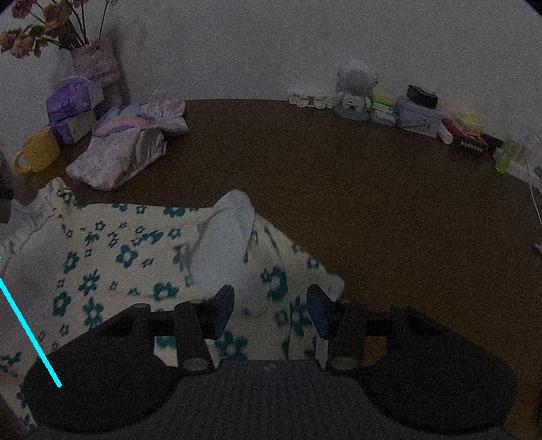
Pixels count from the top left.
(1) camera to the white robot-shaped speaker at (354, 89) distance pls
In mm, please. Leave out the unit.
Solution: 459
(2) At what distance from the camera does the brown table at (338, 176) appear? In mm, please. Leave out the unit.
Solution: 353
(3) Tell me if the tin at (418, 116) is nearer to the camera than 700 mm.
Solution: yep
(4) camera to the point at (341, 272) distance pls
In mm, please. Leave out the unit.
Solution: 249
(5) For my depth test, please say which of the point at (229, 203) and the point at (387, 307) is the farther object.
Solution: point at (229, 203)
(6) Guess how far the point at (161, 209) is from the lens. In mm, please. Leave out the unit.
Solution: 293
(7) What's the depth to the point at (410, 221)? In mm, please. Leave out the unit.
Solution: 296
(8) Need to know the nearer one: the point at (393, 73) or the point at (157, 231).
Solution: point at (157, 231)
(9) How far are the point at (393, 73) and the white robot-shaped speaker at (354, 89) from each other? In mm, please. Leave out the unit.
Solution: 123
